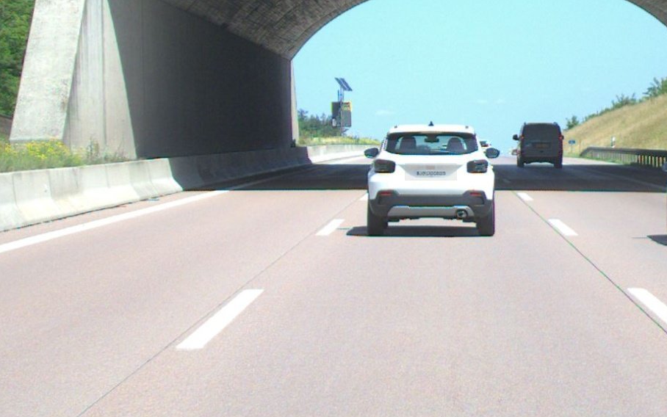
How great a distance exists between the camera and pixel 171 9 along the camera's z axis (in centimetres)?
6193

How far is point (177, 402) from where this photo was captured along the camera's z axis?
1400cm

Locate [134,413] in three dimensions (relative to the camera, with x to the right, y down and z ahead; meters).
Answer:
(-1.05, 1.08, 13.41)

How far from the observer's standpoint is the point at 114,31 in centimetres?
5189

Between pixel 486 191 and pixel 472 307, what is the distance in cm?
1119

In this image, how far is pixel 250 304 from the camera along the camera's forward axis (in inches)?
835

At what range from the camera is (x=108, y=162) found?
1853 inches

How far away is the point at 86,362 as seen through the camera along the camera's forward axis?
641 inches

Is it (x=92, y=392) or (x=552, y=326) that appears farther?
(x=552, y=326)

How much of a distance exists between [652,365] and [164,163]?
38.7 m

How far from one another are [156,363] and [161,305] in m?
4.93

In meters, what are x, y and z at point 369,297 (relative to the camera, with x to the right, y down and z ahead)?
(0.32, 0.78, 22.25)

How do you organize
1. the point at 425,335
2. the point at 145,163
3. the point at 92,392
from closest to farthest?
the point at 92,392 < the point at 425,335 < the point at 145,163

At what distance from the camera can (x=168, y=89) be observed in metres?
60.9

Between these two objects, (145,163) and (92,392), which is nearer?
(92,392)

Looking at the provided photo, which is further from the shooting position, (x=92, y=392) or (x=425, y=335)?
(x=425, y=335)

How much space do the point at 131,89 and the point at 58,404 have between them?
133 feet

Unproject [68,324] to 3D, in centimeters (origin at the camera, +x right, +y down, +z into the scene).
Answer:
(-200, 86, 1916)

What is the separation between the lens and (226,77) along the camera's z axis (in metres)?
75.1

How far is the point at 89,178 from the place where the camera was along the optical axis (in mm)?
43542

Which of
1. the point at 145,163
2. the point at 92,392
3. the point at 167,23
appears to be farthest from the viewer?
the point at 167,23

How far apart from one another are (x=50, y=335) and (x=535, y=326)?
366cm

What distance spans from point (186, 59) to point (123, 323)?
4641 cm
